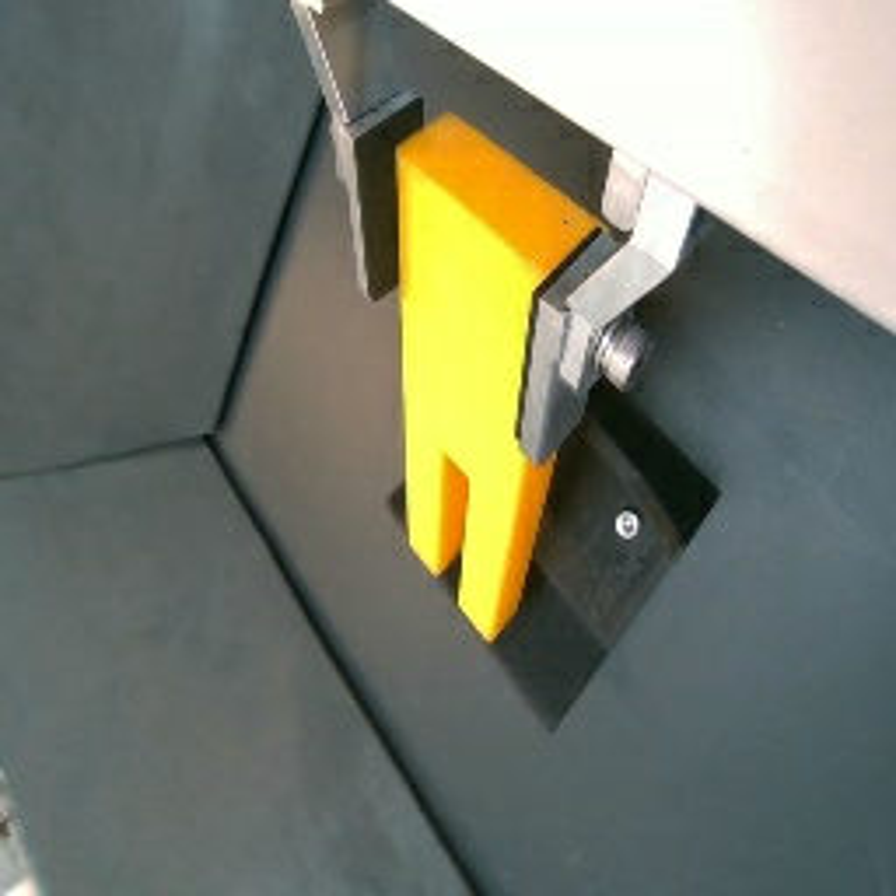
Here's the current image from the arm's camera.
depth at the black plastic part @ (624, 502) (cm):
25.1
